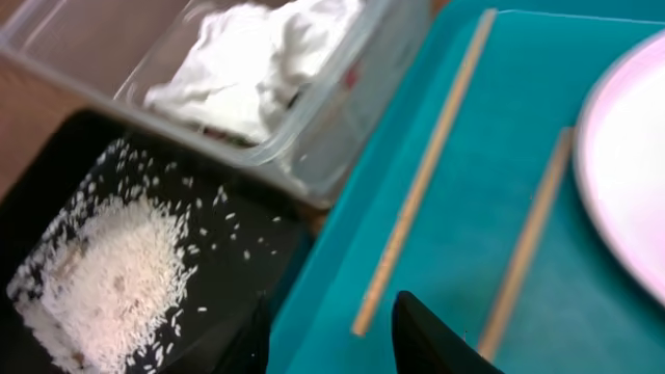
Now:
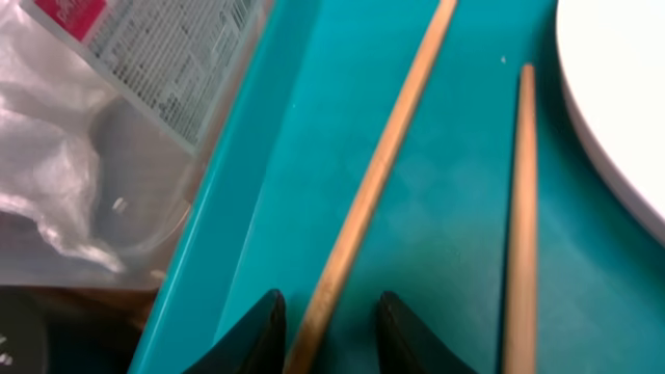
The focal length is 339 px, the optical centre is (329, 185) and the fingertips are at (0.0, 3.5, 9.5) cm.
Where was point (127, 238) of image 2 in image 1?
[311, 179]
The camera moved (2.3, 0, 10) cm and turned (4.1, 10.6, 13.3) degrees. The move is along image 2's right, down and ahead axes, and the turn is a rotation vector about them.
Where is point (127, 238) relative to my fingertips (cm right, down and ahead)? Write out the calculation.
Same point in image 1: (311, 179)
Lens distortion: small
With the camera's turn undone = (311, 179) rotated by (-4.1, -10.6, -13.3) degrees = (249, 215)
Disparity in x = 249 - 127 = 122 px
Pixels from centre = 249 - 329 = -80 px
Depth = (focal length * move right - pixels from centre * move ahead) / disparity = (339 * 2.3 - (-80) * 10) / 122 = (779.7 - (-800)) / 122 = 1579.7 / 122 = 12.9 cm
Right of the camera = (x - centre x) * depth / focal length = (127 - 329) * 12.9 / 339 = -7.7 cm
Down from the camera = (y - centre y) * depth / focal length = (238 - 185) * 12.9 / 339 = 2.0 cm
From the fingertips = (right, down, depth) - fingertips = (-7.7, 2.0, 12.9) - (0.0, 3.5, 9.5) = (-7.7, -1.5, 3.4) cm
Would the fingertips close on that exact spot? no
